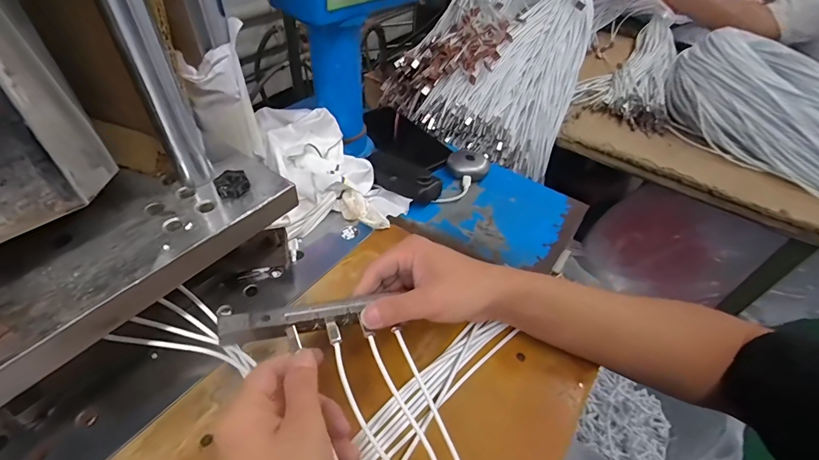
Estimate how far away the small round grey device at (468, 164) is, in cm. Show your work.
Endpoints: (446, 165), (490, 165)
Real size ≈ 5.9 cm
Size in pixels = 490 - 446 = 44 px
Focal length ≈ 380 px
Distance from the camera = focal length * real size / size in pixels = 380 * 5.9 / 44 = 51.0 cm
